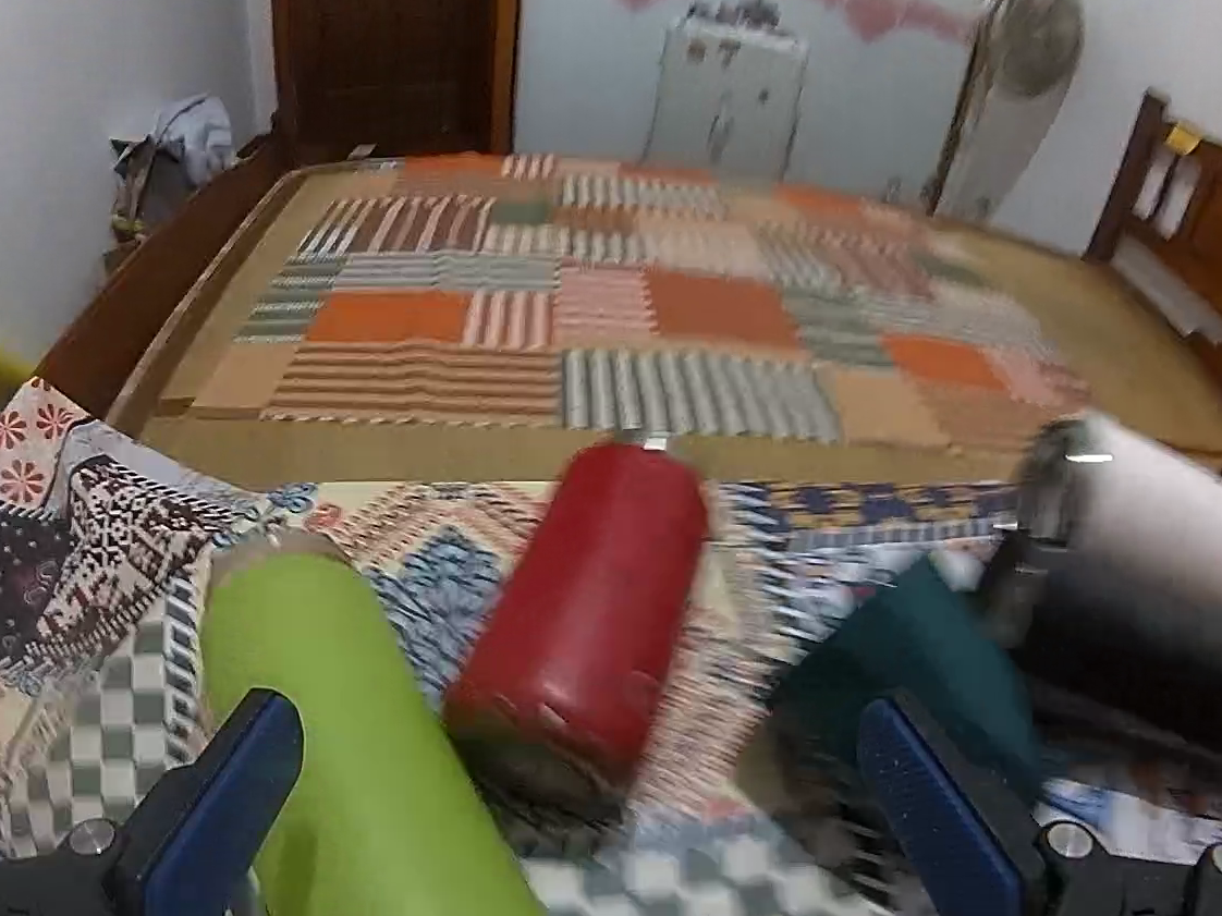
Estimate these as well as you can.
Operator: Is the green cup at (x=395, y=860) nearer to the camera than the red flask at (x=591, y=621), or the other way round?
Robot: the green cup
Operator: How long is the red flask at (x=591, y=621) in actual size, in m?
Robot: ~0.121 m
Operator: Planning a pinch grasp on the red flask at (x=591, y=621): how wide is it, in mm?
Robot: ~52 mm
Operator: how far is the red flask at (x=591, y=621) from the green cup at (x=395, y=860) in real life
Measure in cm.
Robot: ~8.0 cm
